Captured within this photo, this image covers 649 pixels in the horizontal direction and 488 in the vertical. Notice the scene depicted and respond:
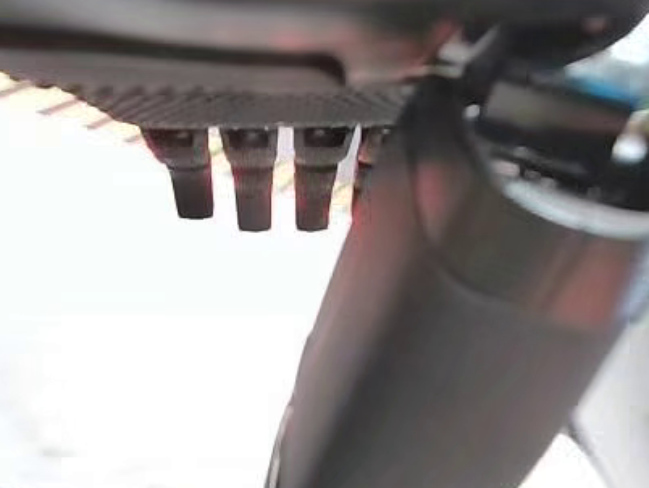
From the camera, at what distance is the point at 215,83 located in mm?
61

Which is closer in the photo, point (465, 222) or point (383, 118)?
point (465, 222)

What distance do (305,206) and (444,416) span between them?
0.382 ft

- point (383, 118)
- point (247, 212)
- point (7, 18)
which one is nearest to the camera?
point (7, 18)

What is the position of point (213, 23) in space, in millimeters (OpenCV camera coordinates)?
(-11, -22, 49)

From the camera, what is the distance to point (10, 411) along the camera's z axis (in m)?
0.453

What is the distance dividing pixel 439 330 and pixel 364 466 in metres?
0.028

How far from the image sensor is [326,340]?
0.071 metres

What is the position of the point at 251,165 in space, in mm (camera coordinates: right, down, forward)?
(-22, -23, 144)

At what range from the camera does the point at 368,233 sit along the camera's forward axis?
61 mm

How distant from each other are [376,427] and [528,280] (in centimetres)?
2.9

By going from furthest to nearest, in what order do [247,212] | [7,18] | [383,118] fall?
[247,212]
[383,118]
[7,18]

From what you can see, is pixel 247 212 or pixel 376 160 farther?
pixel 247 212

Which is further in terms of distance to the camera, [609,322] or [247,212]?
[247,212]

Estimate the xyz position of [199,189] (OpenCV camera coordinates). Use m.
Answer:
(-0.045, -0.019, 0.172)

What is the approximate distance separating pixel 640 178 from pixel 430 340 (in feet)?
0.092

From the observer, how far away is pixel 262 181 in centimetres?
16.4

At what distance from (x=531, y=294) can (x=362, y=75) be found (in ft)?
0.101

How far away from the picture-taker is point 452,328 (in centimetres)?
5.3

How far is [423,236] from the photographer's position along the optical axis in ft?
0.168

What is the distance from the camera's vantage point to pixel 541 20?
51 mm

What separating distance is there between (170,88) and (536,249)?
0.155ft

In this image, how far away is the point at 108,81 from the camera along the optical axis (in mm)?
59
